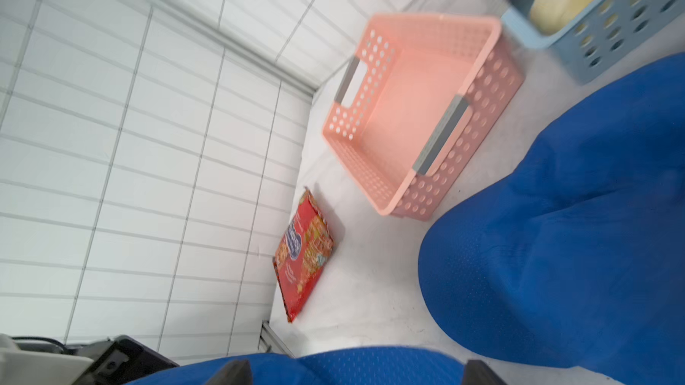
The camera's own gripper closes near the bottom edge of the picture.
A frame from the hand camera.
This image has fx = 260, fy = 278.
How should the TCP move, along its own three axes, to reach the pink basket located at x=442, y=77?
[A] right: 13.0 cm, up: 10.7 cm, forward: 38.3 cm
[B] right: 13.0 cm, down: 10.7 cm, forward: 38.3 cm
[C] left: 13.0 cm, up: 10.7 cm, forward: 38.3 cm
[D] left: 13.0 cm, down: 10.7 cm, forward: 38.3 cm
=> [A] right: 13.0 cm, up: 10.7 cm, forward: 38.3 cm
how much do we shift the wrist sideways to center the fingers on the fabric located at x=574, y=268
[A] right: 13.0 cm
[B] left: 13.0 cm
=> [A] right: 13.0 cm
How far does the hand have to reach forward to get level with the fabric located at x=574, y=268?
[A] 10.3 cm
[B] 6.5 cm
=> [B] 6.5 cm
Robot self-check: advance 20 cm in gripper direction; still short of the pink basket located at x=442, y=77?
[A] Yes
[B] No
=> [A] Yes
